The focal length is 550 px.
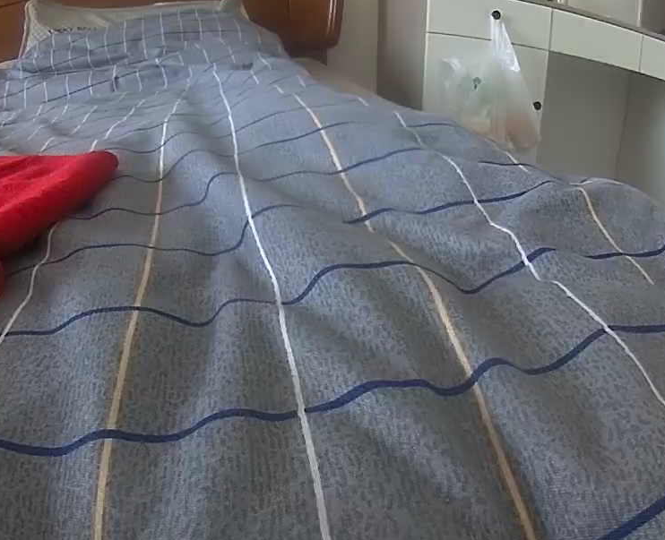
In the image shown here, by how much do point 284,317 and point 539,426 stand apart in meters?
0.074

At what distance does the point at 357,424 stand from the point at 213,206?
0.148 m

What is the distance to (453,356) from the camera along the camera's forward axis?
0.132 metres

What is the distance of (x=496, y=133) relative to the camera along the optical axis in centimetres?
153.4

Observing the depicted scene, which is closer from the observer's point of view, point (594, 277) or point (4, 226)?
point (594, 277)

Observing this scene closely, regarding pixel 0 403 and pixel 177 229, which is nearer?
pixel 0 403

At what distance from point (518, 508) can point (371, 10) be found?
6.465ft

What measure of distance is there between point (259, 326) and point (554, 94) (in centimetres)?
223.9

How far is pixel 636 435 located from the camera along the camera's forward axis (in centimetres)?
10.5

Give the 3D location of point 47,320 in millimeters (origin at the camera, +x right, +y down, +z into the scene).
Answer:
(-88, 12, 155)

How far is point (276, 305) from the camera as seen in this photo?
0.158m

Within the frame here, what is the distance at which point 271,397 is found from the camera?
0.409ft

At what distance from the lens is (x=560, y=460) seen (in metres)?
0.102

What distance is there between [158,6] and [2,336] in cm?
157.4

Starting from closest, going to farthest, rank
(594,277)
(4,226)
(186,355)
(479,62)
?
(186,355), (594,277), (4,226), (479,62)

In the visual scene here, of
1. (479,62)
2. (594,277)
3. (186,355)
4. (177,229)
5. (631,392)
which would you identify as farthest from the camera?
(479,62)

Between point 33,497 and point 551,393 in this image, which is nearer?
point 33,497

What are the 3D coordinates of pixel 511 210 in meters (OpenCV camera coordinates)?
(0.070, -0.025, 0.209)

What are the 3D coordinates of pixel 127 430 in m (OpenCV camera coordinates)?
(-0.046, 0.035, 0.113)

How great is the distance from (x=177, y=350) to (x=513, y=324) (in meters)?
0.094

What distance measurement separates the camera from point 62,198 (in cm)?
23.3

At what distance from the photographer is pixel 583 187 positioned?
0.734 feet

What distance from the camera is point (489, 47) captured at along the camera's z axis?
1.465 metres
